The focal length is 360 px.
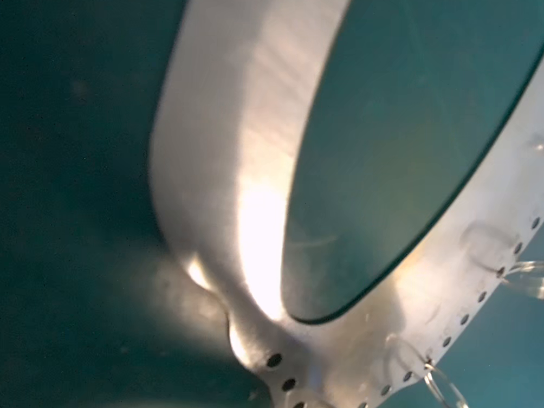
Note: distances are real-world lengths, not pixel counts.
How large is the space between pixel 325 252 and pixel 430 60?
0.128 ft

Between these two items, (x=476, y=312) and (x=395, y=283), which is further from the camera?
(x=476, y=312)

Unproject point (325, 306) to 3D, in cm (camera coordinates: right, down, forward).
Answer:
(1.2, 2.2, 8.1)

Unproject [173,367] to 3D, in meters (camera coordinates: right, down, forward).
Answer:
(-0.017, 0.028, 0.068)

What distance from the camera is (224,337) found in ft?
0.232

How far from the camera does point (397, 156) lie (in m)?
0.073

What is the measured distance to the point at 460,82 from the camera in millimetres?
73

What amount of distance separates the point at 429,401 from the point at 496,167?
93 millimetres

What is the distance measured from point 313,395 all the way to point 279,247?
4.5 cm

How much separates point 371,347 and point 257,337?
38mm

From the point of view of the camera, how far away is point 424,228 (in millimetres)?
86

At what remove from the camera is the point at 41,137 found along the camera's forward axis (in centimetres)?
4.9

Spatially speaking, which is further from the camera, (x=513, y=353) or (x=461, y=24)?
(x=513, y=353)

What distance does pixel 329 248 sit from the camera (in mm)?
74

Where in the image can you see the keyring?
(434, 379)

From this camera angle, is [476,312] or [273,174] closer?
[273,174]

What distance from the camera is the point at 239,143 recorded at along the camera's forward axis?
58mm

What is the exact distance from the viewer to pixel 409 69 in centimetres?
6.7
